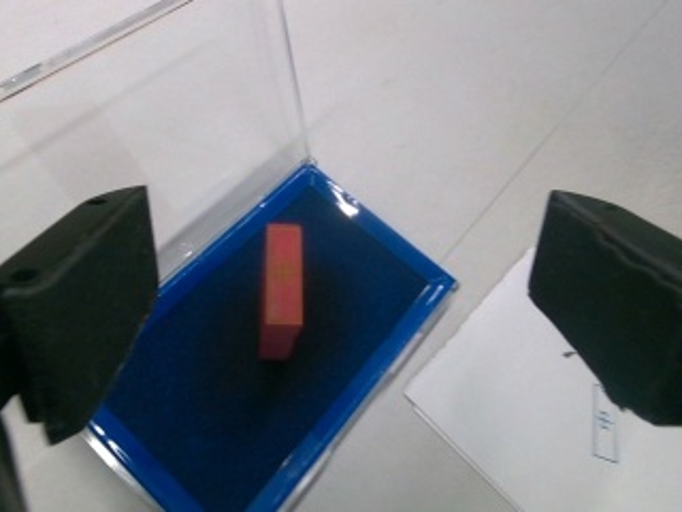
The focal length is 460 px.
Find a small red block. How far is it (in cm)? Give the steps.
Position in the image: (282, 289)
Opposite edges: (264, 290), (304, 292)
Apparent size = sqrt((304 - 264)^2 + (292 - 290)^2) = 40 px
Real size: about 1.2 cm
Distance = focal length * real size / apparent size = 460 * 1.2 / 40 = 13.8 cm
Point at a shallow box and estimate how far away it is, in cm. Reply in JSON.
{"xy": [214, 393], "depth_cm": 15.8}
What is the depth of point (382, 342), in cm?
17.5
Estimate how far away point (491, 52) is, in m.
0.286
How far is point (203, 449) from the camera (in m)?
0.150
